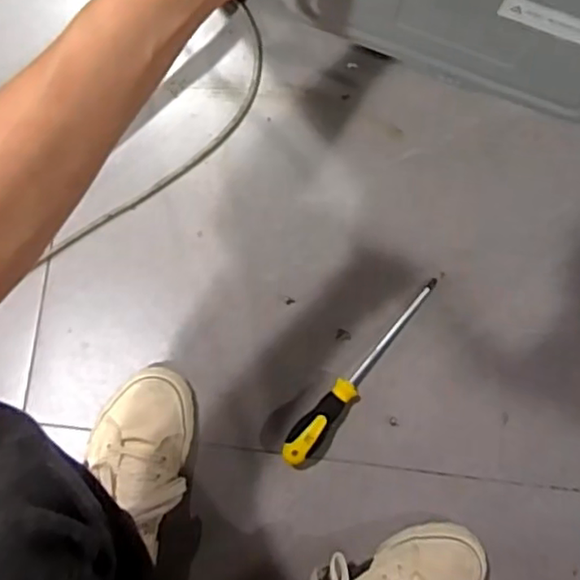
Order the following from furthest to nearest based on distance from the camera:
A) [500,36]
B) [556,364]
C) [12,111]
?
[556,364] → [500,36] → [12,111]

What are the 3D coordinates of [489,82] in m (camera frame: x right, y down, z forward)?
(0.175, -0.182, 0.524)

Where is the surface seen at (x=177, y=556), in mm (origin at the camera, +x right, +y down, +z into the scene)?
(-119, 284, 713)

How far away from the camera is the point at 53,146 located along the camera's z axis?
13.09 inches

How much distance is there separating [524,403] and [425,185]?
26.6 centimetres

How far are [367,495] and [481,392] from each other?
16.8cm

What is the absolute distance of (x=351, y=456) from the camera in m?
0.703

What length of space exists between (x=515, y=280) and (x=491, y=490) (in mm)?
231

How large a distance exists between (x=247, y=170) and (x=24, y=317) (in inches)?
11.67

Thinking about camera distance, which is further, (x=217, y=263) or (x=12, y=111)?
(x=217, y=263)

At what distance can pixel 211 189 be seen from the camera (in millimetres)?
713

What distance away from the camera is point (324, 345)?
70.6 centimetres

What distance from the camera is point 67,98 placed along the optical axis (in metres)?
0.328

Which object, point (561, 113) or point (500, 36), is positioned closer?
point (500, 36)

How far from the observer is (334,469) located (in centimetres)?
70.4

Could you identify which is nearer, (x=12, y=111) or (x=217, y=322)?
(x=12, y=111)

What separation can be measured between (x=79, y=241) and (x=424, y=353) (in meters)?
0.407

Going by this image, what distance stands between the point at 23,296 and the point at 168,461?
247 mm

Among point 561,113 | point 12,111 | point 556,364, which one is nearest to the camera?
point 12,111

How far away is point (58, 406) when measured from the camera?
71.2cm

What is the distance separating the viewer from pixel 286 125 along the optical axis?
710 millimetres

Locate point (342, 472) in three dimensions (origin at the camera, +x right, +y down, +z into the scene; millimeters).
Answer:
(59, 197, 703)

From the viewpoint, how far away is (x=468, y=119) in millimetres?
695
